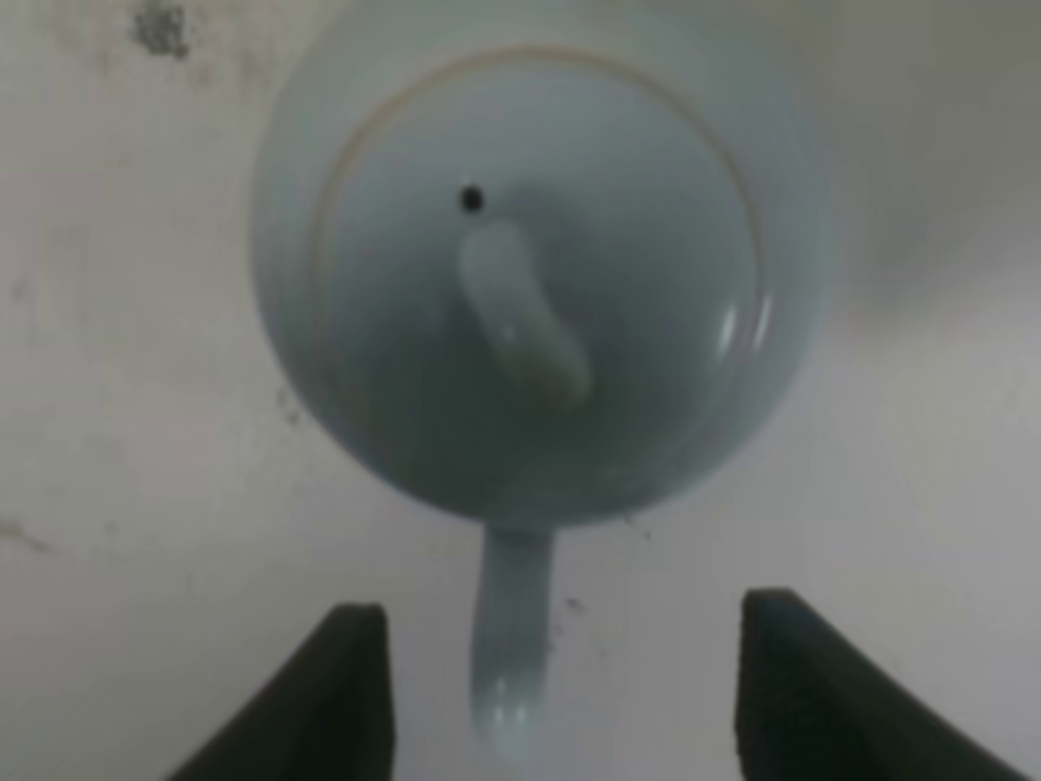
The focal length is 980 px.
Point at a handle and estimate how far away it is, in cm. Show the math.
Location: (511, 619)
Edges: (472, 642), (547, 648)
Apparent span = sqrt((547 - 472)**2 + (648 - 642)**2) = 75 px
Real span ~ 1.5 cm
Distance from the camera = focal length * real span / apparent span = 980 * 1.5 / 75 = 19.6 cm
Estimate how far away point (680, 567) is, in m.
0.19
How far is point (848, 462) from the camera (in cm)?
18.3
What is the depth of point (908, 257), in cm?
17.0
